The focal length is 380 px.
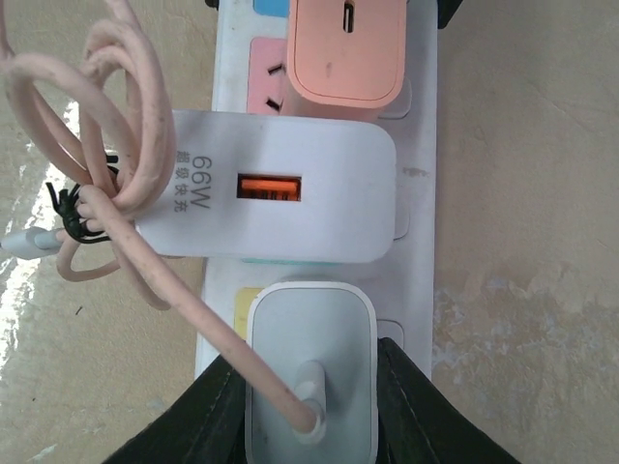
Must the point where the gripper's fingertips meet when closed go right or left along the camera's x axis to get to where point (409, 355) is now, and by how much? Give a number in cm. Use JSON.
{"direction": "right", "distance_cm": 3.4}

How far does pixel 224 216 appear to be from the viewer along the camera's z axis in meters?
0.076

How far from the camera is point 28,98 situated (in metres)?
0.063

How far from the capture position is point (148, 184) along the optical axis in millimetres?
65

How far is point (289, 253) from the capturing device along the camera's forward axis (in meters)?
0.078

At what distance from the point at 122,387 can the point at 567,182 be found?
0.848 feet

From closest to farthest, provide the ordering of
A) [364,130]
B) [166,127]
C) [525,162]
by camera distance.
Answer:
[166,127], [364,130], [525,162]

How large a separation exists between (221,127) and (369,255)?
0.041 m

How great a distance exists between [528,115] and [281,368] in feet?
0.713

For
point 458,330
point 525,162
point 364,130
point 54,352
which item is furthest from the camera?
point 525,162

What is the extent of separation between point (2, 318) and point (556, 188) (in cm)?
28.4

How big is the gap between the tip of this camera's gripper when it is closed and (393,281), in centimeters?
4.7

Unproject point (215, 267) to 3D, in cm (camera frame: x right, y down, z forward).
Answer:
(-2.9, 1.2, 11.8)

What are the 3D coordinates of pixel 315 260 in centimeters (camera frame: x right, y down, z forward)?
(0.1, 0.6, 8.0)

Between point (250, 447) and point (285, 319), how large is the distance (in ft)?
0.088

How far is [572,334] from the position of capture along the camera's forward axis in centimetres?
21.1

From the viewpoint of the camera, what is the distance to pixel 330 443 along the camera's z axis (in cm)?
8.1

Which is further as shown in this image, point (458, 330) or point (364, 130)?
point (458, 330)

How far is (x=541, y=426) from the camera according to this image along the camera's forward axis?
200 mm

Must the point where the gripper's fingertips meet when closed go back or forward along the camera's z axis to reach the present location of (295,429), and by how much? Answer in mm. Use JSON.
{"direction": "back", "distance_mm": 30}

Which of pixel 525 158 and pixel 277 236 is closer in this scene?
pixel 277 236

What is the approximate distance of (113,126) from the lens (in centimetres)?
6.1

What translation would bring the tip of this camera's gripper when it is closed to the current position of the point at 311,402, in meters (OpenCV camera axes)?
(0.000, -0.002, -0.027)

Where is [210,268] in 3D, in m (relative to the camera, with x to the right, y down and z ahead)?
(-0.031, 0.012, 0.117)

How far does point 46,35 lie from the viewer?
16.8 cm

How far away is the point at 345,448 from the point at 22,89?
9.1 cm
